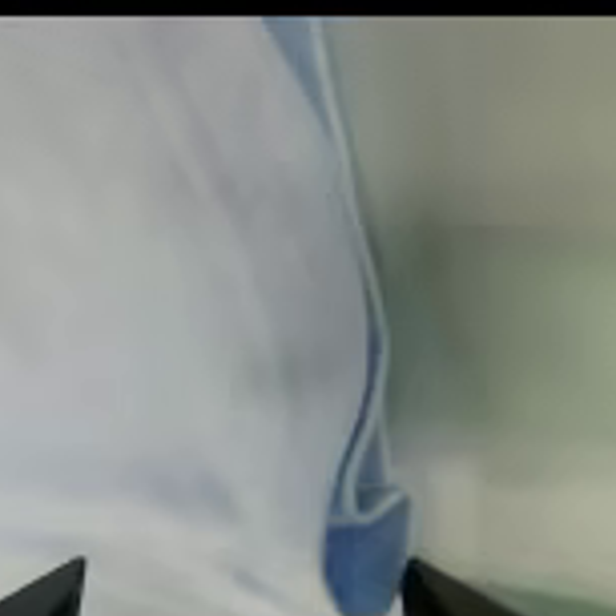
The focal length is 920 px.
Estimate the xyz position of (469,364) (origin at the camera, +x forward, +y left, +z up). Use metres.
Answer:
(0.165, -0.028, -0.010)

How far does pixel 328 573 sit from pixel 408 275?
95 millimetres

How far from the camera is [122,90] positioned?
0.498 ft

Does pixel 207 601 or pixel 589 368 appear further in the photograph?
pixel 207 601

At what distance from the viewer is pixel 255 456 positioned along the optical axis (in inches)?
7.91

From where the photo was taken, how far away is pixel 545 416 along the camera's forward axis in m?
0.17

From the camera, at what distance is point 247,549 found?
8.89 inches

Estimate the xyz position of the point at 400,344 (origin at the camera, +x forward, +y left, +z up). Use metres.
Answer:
(0.167, -0.017, -0.007)

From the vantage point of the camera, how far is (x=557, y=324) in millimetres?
155

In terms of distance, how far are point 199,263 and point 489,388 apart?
5.7 cm

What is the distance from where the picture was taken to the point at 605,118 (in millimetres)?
133

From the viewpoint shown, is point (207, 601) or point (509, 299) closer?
point (509, 299)

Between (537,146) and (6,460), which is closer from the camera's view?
(537,146)

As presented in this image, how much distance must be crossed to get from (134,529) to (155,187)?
0.11 meters

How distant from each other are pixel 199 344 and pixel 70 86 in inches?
2.17

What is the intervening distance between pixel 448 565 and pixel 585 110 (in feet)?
0.36

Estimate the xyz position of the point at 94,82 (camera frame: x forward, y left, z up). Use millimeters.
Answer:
(153, 35, 37)

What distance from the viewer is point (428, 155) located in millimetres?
143

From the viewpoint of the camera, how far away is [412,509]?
196 mm

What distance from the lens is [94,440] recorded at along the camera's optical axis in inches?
8.55

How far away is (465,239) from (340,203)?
0.81 inches
